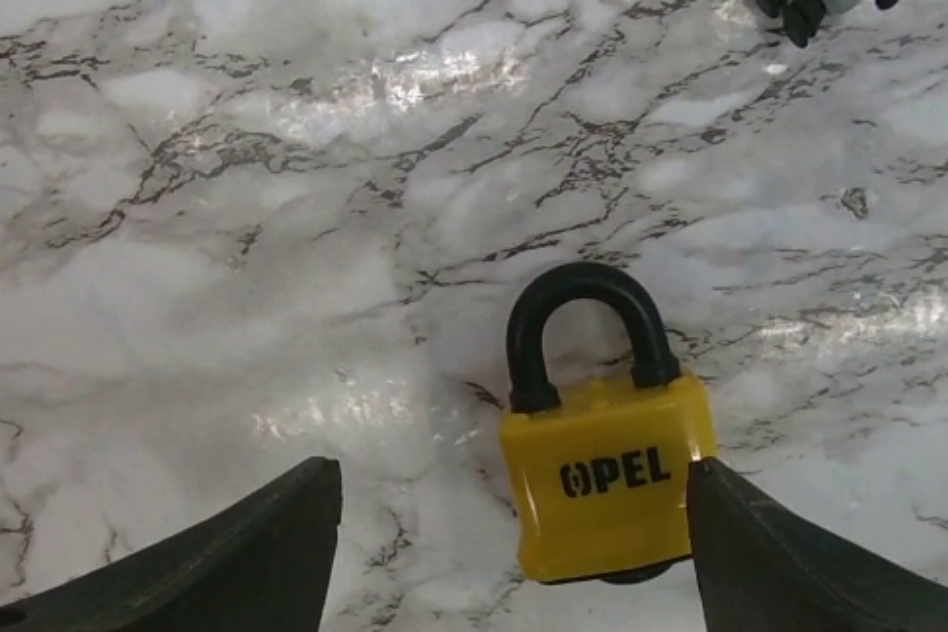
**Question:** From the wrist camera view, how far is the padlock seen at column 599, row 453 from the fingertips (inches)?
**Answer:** 0.7 inches.

